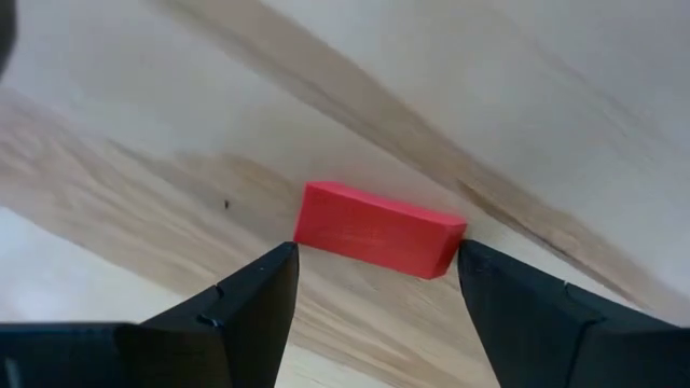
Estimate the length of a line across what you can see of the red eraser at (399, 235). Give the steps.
Real size ≈ 4.8 cm
Edges: (299, 209), (455, 251)
Size in pixels = √((455 - 299)² + (251 - 209)²) = 162 px
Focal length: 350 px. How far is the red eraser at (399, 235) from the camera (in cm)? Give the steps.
Distance = focal length × real size / size in pixels = 350 × 4.8 / 162 = 10.4 cm
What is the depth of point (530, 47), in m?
0.085
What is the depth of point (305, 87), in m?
0.096
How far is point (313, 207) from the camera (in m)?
0.099
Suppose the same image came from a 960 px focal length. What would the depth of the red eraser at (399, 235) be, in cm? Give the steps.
Distance = focal length × real size / size in pixels = 960 × 4.8 / 162 = 28.4 cm
